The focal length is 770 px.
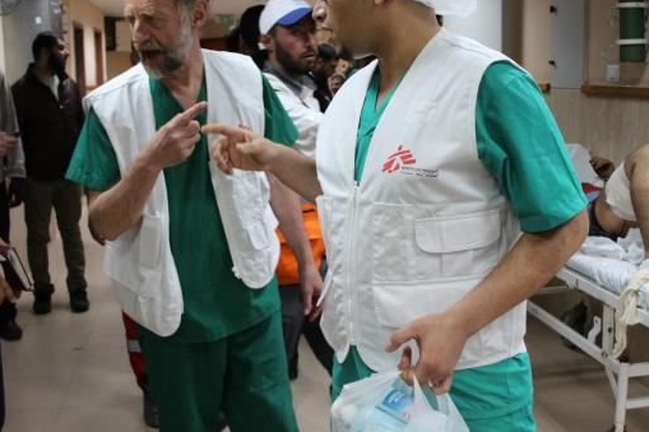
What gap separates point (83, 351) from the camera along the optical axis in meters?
3.99

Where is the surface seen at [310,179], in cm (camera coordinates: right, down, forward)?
(-3, -8, 159)

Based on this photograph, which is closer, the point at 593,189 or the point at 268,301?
the point at 268,301

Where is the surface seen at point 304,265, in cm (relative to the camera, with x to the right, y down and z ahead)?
(-6, 15, 226)

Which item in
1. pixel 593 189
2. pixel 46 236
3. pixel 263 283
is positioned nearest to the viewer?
pixel 263 283

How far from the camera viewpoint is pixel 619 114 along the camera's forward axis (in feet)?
12.7

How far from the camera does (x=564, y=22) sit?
441 cm

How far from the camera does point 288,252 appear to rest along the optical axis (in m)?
2.66

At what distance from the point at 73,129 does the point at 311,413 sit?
242 centimetres

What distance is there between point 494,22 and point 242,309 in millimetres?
4065

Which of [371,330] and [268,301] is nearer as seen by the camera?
[371,330]

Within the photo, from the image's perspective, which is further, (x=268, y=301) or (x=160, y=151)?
(x=268, y=301)

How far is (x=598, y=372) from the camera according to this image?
11.9ft

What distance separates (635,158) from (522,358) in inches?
84.4

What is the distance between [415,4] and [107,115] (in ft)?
2.52

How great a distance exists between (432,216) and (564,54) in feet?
11.6

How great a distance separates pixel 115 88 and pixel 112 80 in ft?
0.34

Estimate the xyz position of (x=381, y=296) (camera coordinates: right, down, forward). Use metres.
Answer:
(0.10, 0.14, 1.31)

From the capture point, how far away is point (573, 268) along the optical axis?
301 centimetres

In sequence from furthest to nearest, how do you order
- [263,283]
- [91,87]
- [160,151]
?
[91,87] > [263,283] > [160,151]

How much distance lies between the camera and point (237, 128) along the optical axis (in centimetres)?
158

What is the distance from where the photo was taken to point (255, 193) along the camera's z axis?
6.13 ft

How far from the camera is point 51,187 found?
4.54 metres
